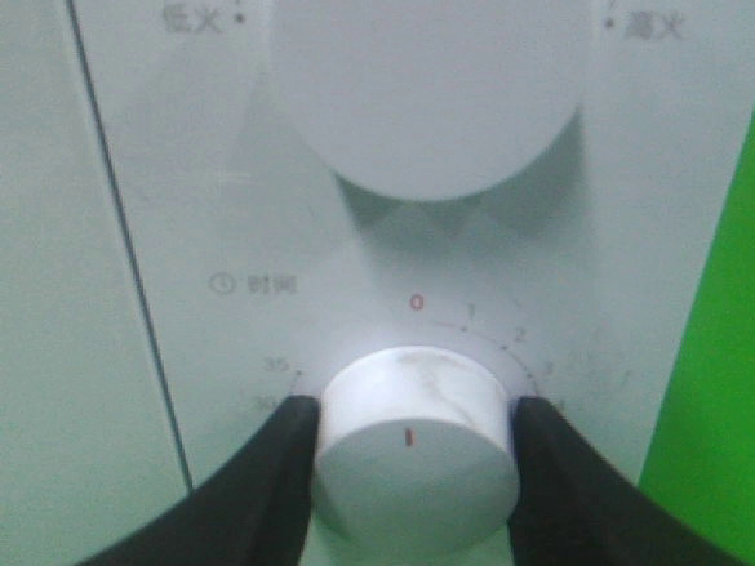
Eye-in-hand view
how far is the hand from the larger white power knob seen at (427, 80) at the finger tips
It measures 7.2 cm.

